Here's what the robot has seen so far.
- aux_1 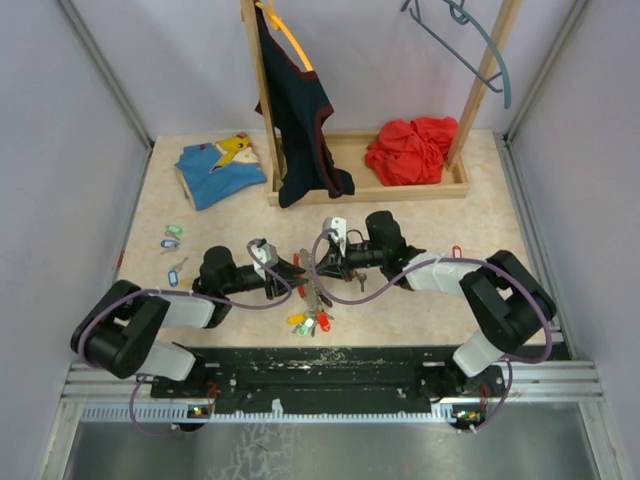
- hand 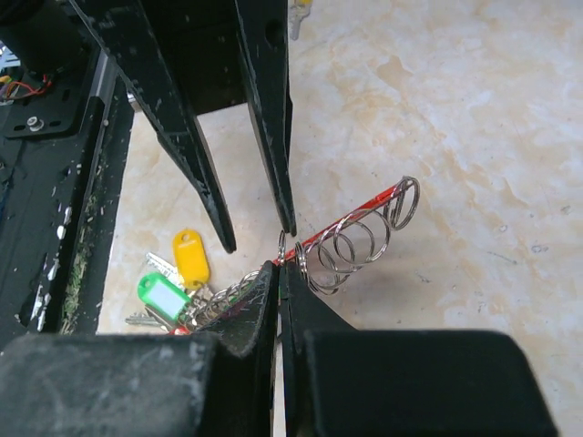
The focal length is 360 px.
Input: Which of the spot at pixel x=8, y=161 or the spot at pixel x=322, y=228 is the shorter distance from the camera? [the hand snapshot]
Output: The closer one is the spot at pixel x=322, y=228.
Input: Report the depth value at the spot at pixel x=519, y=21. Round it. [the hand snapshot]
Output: Roughly 33 cm.
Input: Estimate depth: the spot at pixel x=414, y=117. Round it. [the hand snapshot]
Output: Estimated at 30 cm.
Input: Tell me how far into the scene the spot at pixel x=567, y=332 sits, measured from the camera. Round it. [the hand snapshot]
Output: 22 cm.
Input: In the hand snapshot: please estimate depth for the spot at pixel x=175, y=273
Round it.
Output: Its depth is about 26 cm.
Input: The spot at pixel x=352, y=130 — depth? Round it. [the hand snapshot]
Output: I'd say 30 cm.
